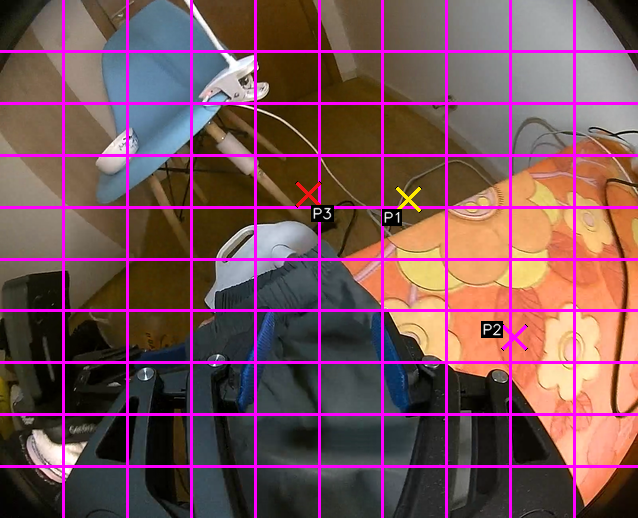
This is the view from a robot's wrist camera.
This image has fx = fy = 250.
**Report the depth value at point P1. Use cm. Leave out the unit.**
55.9

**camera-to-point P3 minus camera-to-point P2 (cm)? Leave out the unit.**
58.7

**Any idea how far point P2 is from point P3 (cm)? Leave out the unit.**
64.1

